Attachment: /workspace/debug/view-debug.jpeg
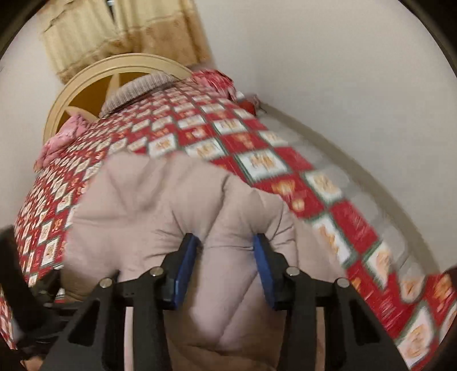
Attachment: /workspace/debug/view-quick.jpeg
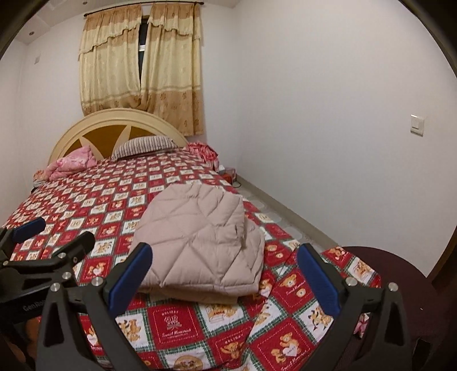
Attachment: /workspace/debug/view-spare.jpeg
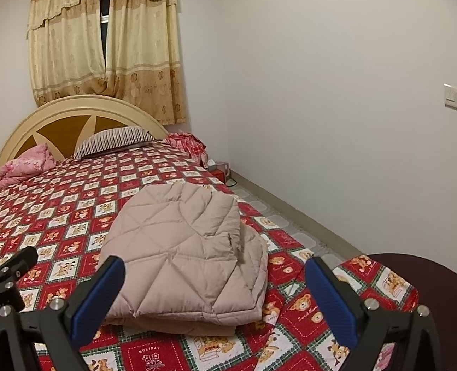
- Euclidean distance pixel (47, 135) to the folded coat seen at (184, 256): 193.5 centimetres
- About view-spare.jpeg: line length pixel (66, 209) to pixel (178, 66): 164.1 centimetres
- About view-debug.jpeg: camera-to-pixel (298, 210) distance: 23.4 centimetres
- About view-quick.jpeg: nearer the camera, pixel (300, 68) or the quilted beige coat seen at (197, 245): the quilted beige coat seen at (197, 245)
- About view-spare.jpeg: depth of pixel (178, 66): 175.0 centimetres
